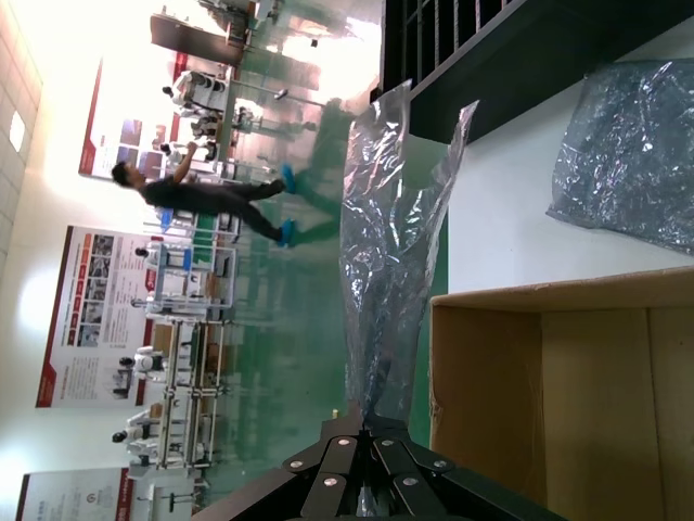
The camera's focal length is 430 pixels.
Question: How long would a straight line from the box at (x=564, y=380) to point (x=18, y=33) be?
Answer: ~24.9 ft

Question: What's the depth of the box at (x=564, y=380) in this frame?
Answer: ~1.5 ft

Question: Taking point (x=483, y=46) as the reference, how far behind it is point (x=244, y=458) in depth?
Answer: ~14.2 ft

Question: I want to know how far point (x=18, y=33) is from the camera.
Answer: ~18.4 ft

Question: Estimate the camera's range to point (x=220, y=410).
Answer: ~20.1 ft

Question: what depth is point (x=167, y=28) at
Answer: ~21.2 ft

